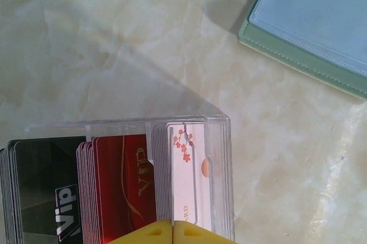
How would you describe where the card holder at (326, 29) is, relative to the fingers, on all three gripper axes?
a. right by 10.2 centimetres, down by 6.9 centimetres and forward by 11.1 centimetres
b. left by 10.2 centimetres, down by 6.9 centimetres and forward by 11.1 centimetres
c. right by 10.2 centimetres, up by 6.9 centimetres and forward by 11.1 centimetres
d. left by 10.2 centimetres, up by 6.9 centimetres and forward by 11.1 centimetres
c
